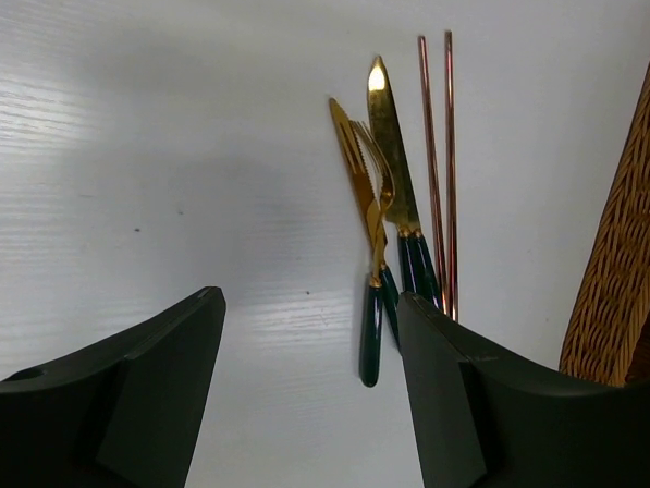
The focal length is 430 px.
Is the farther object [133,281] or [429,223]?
[429,223]

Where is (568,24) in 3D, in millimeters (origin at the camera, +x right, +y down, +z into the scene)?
(180, -162, 315)

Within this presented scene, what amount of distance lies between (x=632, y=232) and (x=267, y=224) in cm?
32.7

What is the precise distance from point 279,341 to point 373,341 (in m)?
0.069

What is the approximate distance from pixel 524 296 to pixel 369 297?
0.170 metres

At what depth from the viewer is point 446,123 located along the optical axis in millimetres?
292

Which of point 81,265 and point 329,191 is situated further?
point 329,191

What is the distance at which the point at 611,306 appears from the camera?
0.386m

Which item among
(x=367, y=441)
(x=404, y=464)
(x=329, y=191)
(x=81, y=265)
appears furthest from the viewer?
(x=404, y=464)

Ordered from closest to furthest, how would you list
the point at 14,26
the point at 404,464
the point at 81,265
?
the point at 14,26
the point at 81,265
the point at 404,464

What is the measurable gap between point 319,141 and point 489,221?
0.161m

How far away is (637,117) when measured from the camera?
37.4cm

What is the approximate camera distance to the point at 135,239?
8.90 inches

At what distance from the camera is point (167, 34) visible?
20.7cm

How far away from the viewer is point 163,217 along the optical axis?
22.9 centimetres

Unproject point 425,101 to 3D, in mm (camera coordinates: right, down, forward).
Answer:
(65, -92, 279)

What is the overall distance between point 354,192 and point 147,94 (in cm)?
13.1

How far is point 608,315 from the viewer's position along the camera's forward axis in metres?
0.389

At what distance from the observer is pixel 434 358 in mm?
99

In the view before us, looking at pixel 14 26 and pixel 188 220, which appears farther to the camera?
pixel 188 220

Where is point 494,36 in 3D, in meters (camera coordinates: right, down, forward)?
(0.115, -0.141, 0.290)

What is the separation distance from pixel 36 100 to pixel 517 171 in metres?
0.315

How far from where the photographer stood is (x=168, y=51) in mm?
209
